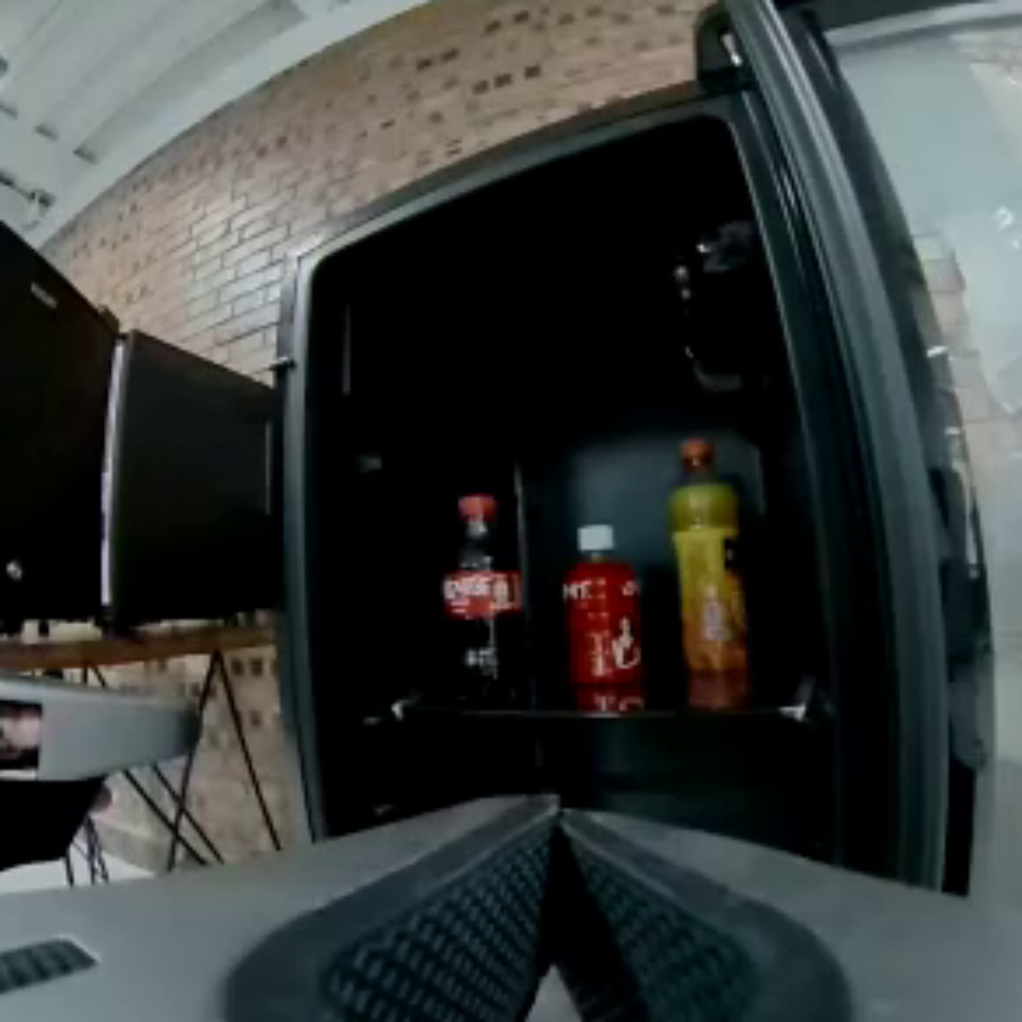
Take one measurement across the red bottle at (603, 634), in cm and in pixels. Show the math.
True size ≈ 16.4 cm
Edge pixels: (598, 525), (607, 711)
Apparent size = √((607 - 598)² + (711 - 525)²) = 186 px
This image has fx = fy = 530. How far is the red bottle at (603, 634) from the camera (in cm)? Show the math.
Depth = focal length × true size / apparent size = 530 × 16.4 / 186 = 46.7 cm
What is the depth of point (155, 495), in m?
0.792
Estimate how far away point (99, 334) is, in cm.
70.0
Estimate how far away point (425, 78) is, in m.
1.159
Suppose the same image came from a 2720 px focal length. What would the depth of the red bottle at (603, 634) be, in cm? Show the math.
Depth = focal length × true size / apparent size = 2720 × 16.4 / 186 = 239.8 cm
